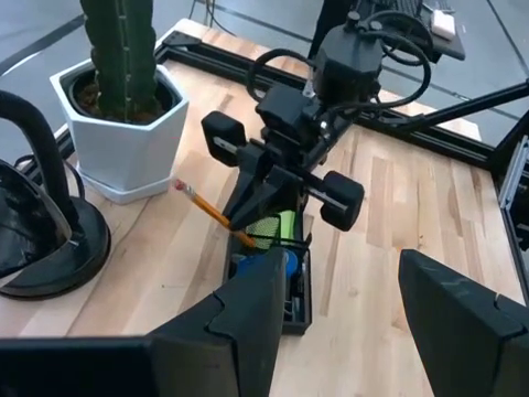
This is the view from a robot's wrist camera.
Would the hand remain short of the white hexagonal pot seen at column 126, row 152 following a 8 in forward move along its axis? yes
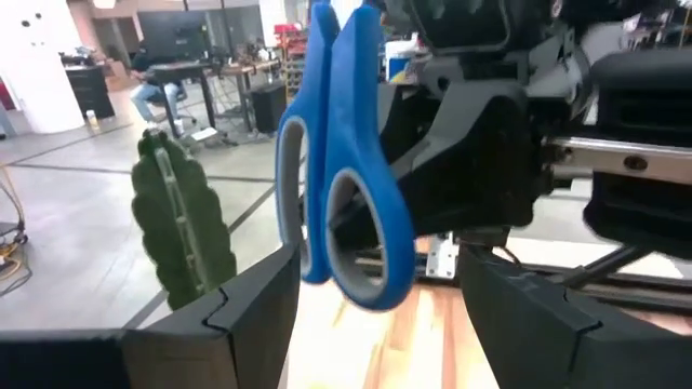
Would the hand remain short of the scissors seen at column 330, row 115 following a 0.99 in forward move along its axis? no
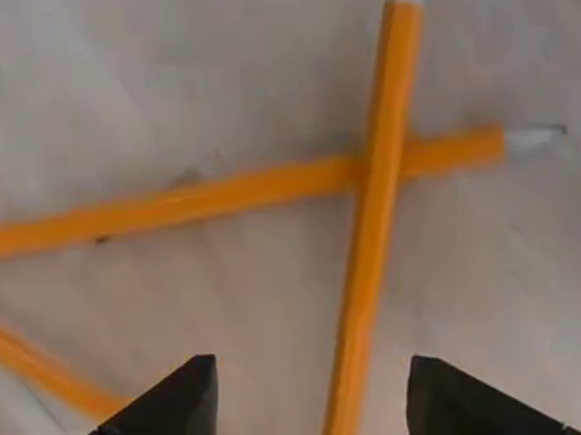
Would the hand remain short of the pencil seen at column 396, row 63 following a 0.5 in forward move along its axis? yes
